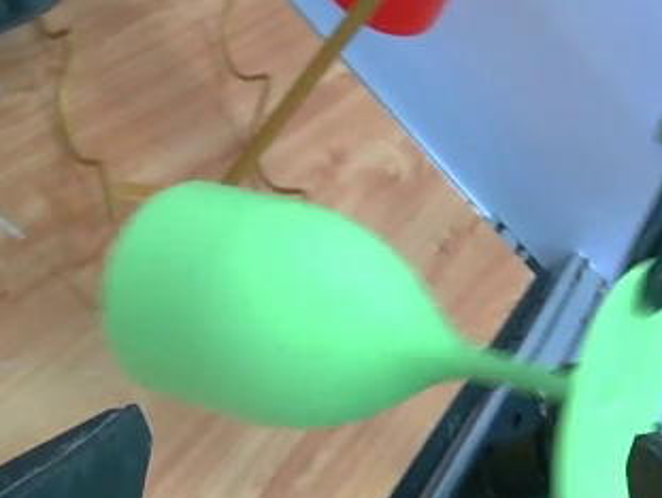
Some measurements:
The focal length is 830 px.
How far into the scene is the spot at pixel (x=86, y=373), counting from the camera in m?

0.490 m

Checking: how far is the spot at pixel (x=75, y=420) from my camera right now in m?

0.472 m

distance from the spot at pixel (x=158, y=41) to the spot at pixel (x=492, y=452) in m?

0.405 m

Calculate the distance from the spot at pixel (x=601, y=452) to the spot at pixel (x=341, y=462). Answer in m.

0.368 m

